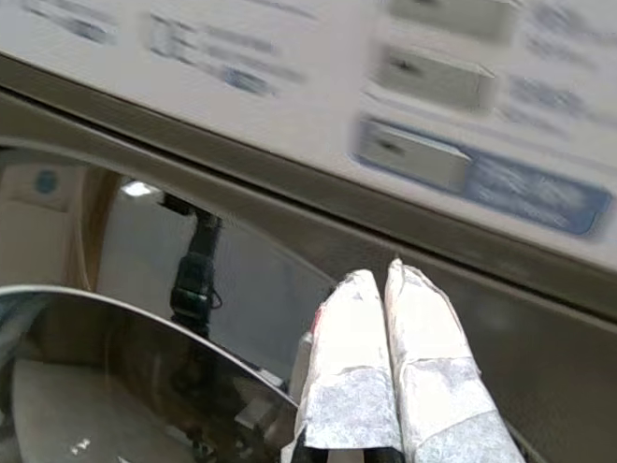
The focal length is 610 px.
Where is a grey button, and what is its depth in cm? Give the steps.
Position in the image: (415, 156)
Edges: (363, 139), (466, 174)
Size in pixels = sqrt((466 - 363)**2 + (174 - 139)**2) = 109 px
Actual size ~ 2.9 cm
Depth = focal length * actual size / size in pixels = 610 * 2.9 / 109 = 16.2 cm
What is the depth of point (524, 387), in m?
0.17
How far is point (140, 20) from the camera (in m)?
0.18
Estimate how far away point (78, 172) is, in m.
0.23
